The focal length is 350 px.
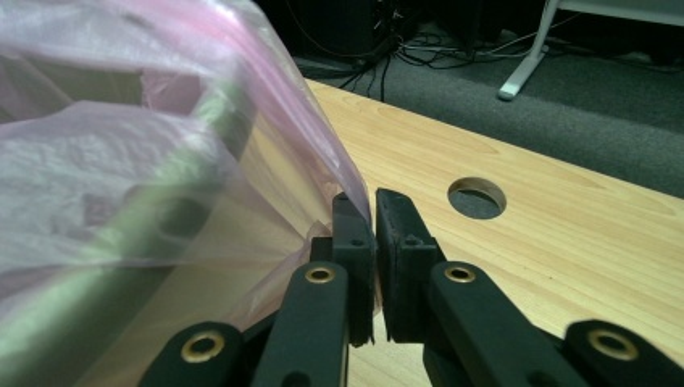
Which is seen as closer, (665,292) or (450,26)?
(665,292)

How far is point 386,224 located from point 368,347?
0.17 metres

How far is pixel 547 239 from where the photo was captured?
27.4cm

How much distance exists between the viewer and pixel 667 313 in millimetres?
232

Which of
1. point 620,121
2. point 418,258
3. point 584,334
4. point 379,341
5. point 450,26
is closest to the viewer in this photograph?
point 584,334

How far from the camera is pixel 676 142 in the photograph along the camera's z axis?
1.25 meters

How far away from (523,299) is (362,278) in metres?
0.21

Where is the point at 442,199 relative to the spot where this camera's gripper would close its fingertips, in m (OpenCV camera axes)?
(0.081, -0.004, 0.195)

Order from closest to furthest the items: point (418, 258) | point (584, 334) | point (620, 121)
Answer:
point (584, 334) → point (418, 258) → point (620, 121)

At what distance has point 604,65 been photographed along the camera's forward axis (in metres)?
1.62

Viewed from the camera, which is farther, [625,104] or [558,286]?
[625,104]

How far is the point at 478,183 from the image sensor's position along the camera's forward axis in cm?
32.2

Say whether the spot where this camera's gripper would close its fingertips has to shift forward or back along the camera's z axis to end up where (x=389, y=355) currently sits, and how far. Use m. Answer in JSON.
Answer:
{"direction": "forward", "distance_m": 0.112}

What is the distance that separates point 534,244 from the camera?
0.27 metres

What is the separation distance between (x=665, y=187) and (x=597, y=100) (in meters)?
0.49

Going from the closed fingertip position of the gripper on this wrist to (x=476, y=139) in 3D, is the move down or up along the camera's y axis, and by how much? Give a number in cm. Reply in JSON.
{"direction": "up", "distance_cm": 6.4}

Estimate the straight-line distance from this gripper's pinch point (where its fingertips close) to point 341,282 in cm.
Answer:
4.5

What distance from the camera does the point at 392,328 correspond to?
0.08 meters

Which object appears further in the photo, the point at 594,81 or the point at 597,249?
the point at 594,81

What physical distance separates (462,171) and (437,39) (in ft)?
5.85

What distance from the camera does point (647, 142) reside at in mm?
1264

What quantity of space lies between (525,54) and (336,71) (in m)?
0.94

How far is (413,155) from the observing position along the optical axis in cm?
34.6

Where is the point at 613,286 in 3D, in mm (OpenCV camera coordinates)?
(193, 65, 246)

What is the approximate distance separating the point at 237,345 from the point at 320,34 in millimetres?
1640

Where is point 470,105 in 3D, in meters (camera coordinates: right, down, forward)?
(0.549, -0.377, 1.478)

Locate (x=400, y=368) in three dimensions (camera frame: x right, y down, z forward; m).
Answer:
(0.038, 0.109, 0.219)
